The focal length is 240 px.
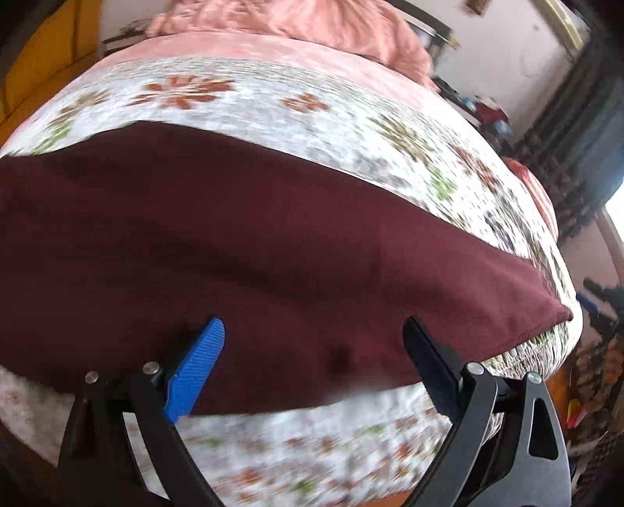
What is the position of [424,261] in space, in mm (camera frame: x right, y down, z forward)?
(97, 4, 196)

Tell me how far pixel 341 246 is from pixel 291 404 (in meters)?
0.11

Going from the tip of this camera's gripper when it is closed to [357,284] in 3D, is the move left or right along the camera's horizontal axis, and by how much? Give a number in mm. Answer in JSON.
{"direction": "right", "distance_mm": 31}

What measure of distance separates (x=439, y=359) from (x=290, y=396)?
0.288 feet

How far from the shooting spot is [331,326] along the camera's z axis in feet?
0.49

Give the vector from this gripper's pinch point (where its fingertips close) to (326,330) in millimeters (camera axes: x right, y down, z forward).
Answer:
(8, 12, 18)

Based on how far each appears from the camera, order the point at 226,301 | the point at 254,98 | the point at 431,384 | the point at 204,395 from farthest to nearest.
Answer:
1. the point at 254,98
2. the point at 226,301
3. the point at 204,395
4. the point at 431,384

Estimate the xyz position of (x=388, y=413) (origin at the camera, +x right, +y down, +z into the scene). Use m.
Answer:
(0.050, 0.106, 0.132)

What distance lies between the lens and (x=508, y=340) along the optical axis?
0.644 ft

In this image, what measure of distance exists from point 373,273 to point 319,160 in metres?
0.14

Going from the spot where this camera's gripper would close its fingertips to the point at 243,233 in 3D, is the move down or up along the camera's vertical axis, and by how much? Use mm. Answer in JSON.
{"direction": "up", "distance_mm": 50}

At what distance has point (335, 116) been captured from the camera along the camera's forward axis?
1.054 feet

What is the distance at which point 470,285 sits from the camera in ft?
0.68

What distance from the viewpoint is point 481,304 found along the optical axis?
0.662 feet

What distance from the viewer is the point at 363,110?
37.5cm

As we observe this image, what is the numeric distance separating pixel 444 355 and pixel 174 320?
0.450ft

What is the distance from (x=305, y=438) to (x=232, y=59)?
652 millimetres

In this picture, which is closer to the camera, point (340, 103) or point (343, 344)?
point (343, 344)

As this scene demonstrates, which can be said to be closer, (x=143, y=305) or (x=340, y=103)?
(x=143, y=305)

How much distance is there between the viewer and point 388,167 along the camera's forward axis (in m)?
0.29

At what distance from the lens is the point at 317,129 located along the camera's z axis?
0.930 ft

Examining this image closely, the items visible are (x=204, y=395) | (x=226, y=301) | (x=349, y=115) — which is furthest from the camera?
(x=349, y=115)

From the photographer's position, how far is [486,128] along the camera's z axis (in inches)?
59.70

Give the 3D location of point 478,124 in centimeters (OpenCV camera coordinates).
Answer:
(143.3, -115.6, 148.9)

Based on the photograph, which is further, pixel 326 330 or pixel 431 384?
pixel 326 330

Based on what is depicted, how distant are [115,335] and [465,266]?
303mm

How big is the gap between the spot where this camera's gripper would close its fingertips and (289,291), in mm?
29
